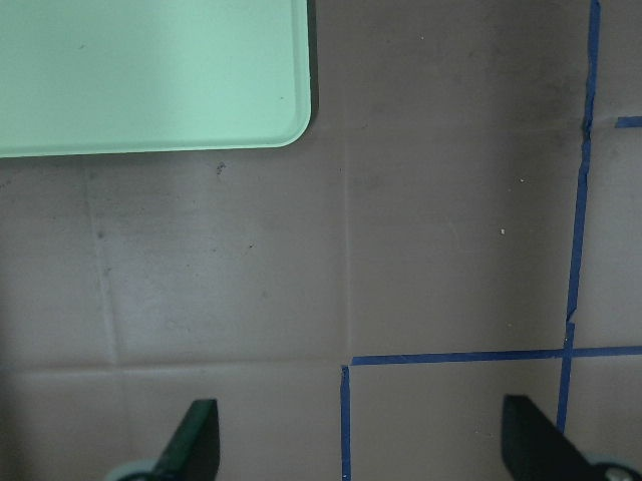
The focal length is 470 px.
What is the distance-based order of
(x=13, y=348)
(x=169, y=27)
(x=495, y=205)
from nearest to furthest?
(x=169, y=27) < (x=495, y=205) < (x=13, y=348)

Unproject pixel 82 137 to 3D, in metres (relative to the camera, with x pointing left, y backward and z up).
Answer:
(0.230, -0.445, 0.098)

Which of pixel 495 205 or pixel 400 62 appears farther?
pixel 495 205

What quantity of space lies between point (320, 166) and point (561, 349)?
32.1 centimetres

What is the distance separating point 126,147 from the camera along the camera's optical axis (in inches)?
17.59

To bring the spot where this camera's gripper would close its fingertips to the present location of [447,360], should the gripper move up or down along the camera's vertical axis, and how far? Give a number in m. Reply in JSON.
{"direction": "down", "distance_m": 0.071}

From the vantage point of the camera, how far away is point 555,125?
0.447 m

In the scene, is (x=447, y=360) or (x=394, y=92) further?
(x=447, y=360)

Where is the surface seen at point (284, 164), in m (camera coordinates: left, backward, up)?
(0.038, -0.454, 0.074)

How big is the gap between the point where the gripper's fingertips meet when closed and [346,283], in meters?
0.321

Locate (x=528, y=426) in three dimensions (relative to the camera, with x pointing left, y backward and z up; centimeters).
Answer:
(-5.6, -12.7, -5.1)

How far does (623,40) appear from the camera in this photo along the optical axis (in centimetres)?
43.0

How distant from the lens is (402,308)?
48.7cm

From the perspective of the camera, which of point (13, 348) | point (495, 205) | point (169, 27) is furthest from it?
point (13, 348)

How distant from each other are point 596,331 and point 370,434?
267 mm

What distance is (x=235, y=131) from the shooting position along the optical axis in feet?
1.462

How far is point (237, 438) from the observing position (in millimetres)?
520

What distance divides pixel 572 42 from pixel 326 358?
0.390 meters

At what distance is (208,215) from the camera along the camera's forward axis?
1.525 feet

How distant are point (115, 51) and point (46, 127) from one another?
0.100 metres

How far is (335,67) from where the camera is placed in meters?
0.435

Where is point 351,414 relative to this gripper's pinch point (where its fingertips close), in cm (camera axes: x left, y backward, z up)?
(-2.0, -35.3, -13.4)

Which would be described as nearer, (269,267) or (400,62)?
(400,62)

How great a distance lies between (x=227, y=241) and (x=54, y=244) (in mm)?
175

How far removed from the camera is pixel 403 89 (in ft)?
1.441

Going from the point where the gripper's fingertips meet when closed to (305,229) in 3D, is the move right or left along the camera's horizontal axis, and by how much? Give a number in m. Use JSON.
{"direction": "left", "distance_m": 0.029}

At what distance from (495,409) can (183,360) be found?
34.4 cm
